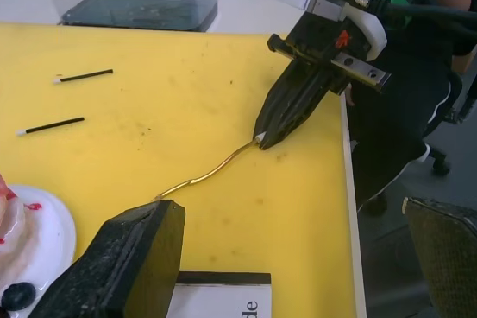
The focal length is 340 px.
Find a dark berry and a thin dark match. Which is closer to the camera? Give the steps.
Dark berry: at (18, 296), depth ≈ 16.9 cm
Thin dark match: at (78, 119), depth ≈ 29.1 cm
Depths: 16.9 < 29.1
Closer: dark berry
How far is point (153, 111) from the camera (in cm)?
30.2
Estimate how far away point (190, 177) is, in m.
0.248
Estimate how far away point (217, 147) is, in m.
0.270
